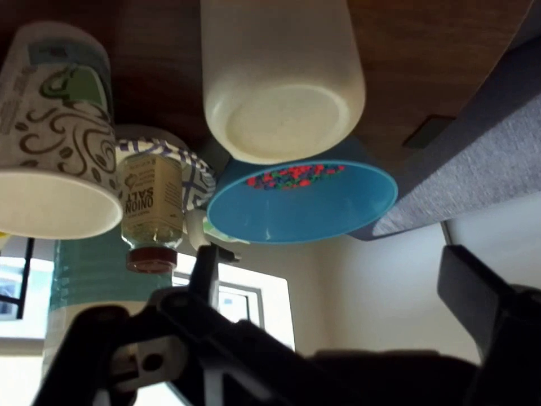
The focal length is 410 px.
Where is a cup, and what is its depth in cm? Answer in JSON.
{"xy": [34, 189], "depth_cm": 22.2}
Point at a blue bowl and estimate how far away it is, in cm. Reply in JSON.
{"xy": [316, 212], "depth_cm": 45.3}
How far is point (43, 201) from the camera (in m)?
0.229
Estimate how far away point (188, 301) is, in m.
0.116
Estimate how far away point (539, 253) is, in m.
1.357
